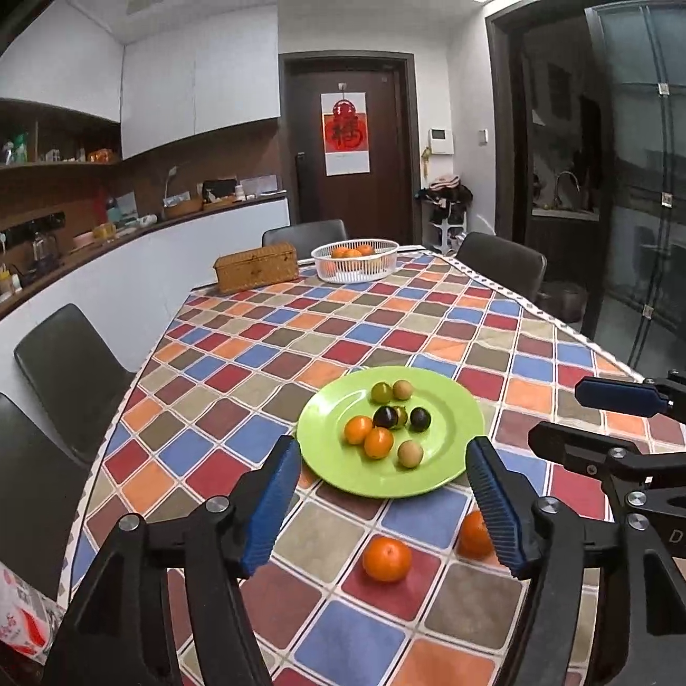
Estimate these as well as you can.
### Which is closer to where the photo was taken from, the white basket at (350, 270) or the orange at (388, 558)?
the orange

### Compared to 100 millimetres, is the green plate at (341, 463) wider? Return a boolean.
true

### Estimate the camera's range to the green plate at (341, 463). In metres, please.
0.330 metres

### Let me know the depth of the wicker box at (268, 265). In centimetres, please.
87.9 centimetres

